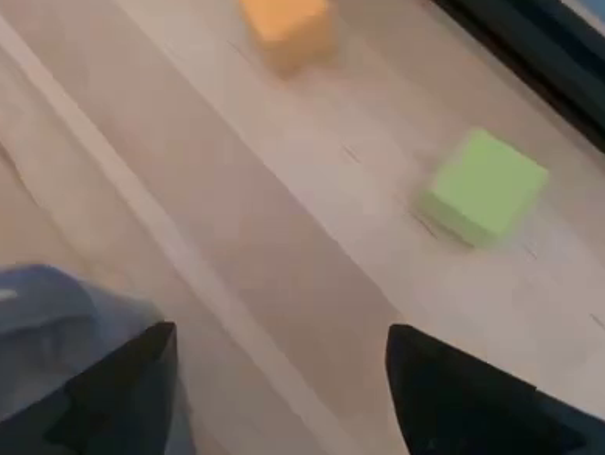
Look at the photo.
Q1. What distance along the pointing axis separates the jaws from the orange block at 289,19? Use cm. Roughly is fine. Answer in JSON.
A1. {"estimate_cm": 13}

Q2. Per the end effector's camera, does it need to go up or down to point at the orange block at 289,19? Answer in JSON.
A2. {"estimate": "up"}

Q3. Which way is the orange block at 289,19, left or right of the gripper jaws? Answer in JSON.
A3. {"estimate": "right"}

